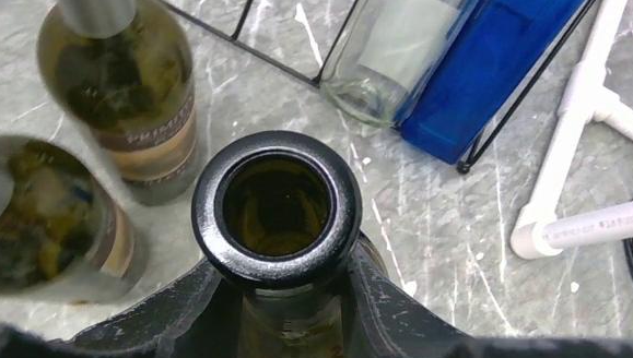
- deeper of the surface at column 299, row 120 and the surface at column 238, row 162: The surface at column 299, row 120.
- farthest of the surface at column 397, row 248 and the surface at column 67, row 207: The surface at column 397, row 248.
- the surface at column 149, row 315 depth estimate: 84 mm.
- sensor-to-surface at column 441, row 10 distance: 379 mm.
- the surface at column 149, row 315 → the surface at column 441, row 10 length: 359 mm.
- depth at the surface at column 481, row 120: 408 mm.
